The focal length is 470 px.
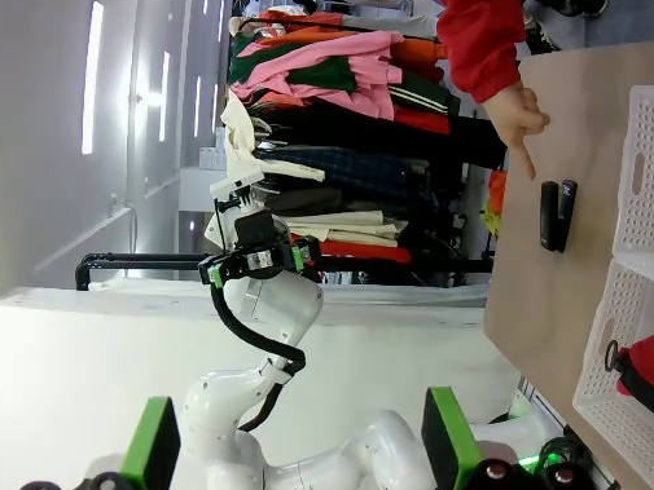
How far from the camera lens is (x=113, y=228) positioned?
3171mm

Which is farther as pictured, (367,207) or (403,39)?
(367,207)

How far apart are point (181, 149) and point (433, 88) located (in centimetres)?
407.9

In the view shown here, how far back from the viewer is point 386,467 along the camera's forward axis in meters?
0.80

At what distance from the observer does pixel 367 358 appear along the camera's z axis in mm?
1548

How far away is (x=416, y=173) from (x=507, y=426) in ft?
4.01

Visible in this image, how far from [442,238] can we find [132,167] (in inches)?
96.64

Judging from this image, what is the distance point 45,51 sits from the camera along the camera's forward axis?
6.311ft

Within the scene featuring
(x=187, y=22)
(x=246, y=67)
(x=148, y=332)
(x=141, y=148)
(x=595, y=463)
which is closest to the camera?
(x=595, y=463)

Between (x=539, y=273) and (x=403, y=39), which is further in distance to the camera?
(x=403, y=39)

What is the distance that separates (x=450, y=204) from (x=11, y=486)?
3.08 meters

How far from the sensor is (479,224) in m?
2.80

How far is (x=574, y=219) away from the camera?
2.223 ft

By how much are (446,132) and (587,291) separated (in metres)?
1.24

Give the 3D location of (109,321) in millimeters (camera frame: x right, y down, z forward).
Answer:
(-760, 263, 1509)

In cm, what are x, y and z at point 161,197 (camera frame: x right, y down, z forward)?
(-165.9, -49.4, 451.1)

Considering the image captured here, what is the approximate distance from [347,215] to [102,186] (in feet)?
6.28

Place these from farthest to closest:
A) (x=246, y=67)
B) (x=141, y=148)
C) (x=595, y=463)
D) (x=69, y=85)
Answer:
(x=141, y=148)
(x=69, y=85)
(x=246, y=67)
(x=595, y=463)

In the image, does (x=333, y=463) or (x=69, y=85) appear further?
(x=69, y=85)

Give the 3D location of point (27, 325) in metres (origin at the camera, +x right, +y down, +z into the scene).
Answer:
(-1.124, 0.293, 1.503)

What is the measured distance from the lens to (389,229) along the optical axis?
1.98 m

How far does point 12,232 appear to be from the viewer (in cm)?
178.1

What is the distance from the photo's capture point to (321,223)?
196.9 cm
